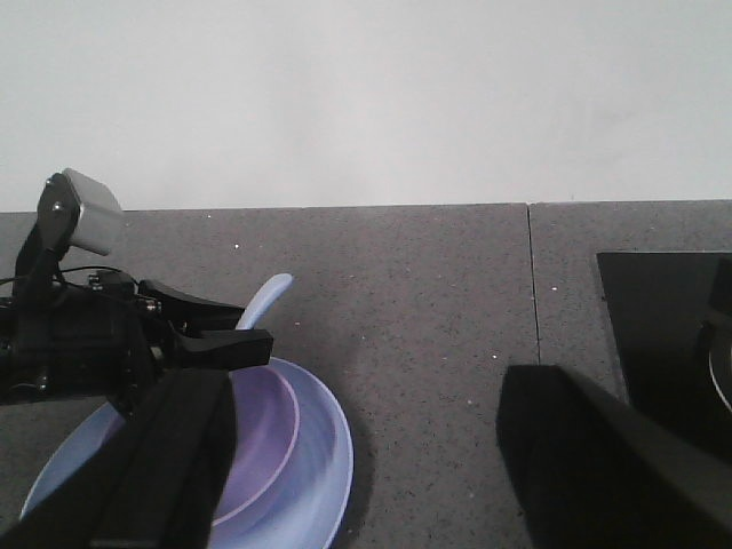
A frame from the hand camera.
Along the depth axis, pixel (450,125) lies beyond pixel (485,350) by 14 cm.
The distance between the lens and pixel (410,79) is 60 cm.
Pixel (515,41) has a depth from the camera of 56 cm.
